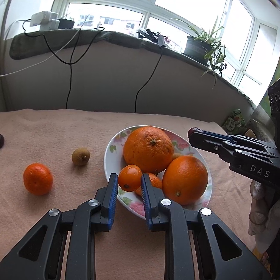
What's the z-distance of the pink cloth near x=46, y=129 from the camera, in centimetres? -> 20.3 cm
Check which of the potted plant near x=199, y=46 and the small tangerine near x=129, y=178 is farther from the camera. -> The potted plant
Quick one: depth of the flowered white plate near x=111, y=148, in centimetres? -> 18.3 cm
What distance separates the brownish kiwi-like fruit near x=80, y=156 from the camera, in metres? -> 0.169 m
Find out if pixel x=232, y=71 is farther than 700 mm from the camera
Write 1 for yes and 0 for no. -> 1
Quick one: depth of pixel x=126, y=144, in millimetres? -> 184 mm
